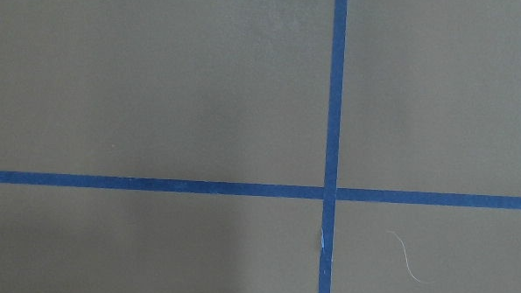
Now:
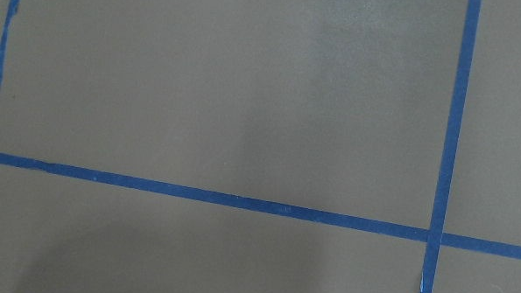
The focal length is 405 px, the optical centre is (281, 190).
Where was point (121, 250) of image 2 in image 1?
[15, 249]
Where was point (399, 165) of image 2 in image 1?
[289, 127]
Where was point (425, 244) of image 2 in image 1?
[321, 201]
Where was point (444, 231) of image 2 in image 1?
[338, 186]
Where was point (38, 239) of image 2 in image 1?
out of view
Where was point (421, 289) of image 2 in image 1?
[323, 245]
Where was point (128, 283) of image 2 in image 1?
[28, 282]
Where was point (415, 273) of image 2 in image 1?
[315, 230]
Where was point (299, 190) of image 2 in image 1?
[193, 163]
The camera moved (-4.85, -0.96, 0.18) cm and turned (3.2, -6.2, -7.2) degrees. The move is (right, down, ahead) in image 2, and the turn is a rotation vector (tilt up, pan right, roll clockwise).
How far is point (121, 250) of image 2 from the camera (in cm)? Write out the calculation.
Same point in image 1: (15, 249)
Lens distortion: small
Without the rotation = (15, 249) rotated by (-3.2, 6.2, 7.2) degrees = (66, 238)
Disparity in x = 66 - 121 = -55 px
Pixels from centre = 66 - 281 = -215 px
Depth = (focal length · move right - pixels from centre · move ahead) / disparity = (405 · (-4.85) - (-215) · 0.18) / (-55) = (-1964.25 - (-38.7)) / (-55) = -1925.55 / (-55) = 35.0 cm
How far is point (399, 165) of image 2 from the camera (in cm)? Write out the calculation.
Same point in image 1: (289, 127)
Lens distortion: small
Without the rotation = (289, 127) rotated by (-3.2, 6.2, 7.2) degrees = (339, 154)
Disparity in x = 339 - 399 = -60 px
Pixels from centre = 339 - 281 = 58 px
Depth = (focal length · move right - pixels from centre · move ahead) / disparity = (405 · (-4.85) - 58 · 0.18) / (-60) = (-1964.25 - 10.44) / (-60) = -1974.69 / (-60) = 32.9 cm
